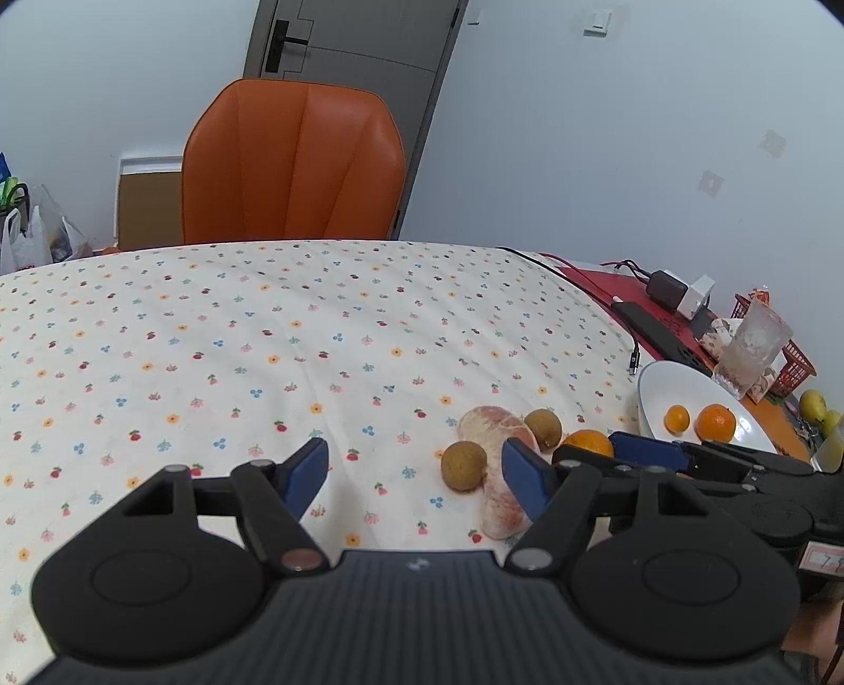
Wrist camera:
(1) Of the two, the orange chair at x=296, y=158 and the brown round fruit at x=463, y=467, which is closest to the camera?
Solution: brown round fruit
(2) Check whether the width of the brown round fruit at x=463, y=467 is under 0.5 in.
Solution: no
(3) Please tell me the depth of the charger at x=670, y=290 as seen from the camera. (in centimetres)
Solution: 54
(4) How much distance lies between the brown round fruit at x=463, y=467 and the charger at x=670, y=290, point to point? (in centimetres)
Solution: 54
